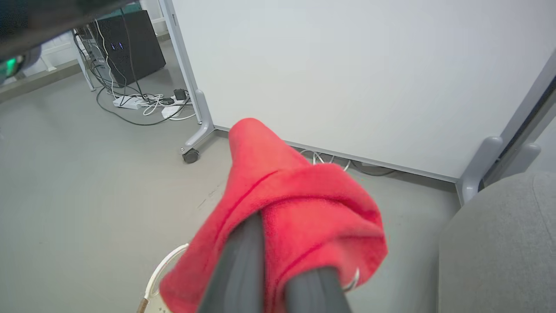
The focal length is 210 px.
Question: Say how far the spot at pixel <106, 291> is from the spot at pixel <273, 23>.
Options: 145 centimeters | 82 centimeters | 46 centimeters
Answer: 82 centimeters

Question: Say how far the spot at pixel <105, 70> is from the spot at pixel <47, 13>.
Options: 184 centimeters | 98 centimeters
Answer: 184 centimeters

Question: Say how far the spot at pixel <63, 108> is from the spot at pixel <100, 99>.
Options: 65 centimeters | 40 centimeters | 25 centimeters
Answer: 25 centimeters

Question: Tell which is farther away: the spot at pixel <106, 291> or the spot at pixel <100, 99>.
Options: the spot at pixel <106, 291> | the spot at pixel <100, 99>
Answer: the spot at pixel <100, 99>

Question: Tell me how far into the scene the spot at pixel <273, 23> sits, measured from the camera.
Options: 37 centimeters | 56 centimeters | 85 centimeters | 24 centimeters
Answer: 56 centimeters

